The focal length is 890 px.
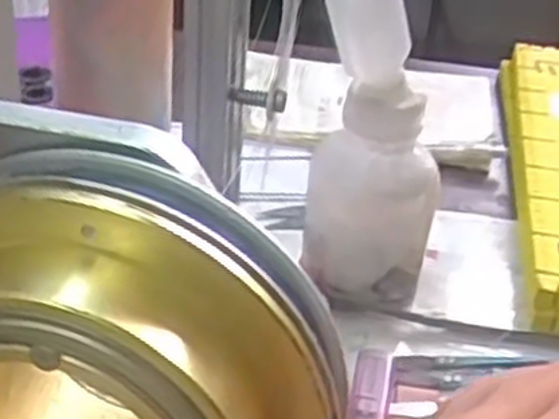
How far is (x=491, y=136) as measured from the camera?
680 millimetres

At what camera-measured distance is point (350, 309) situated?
0.493m

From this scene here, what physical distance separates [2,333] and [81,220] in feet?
0.098

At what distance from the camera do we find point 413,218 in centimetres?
46.5

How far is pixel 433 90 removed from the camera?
73.1cm

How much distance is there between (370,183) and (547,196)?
16.8 cm

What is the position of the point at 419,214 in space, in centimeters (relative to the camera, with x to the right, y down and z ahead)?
(7.1, 0.2, 46.8)

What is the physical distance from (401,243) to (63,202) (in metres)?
0.299

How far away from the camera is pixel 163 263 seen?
0.643ft

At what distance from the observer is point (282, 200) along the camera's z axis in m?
0.584

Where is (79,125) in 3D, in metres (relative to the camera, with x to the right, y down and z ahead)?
(-0.049, -0.021, 0.215)

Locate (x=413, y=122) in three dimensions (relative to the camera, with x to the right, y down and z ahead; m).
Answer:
(0.066, -0.044, 0.452)

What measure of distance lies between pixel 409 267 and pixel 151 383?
12.48 inches

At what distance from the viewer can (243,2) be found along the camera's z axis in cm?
37.3

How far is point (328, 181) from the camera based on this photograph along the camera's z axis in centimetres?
46.2

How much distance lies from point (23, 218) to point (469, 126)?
0.521 meters

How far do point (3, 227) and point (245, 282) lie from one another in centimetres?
5.7

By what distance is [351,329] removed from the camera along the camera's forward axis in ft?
1.584
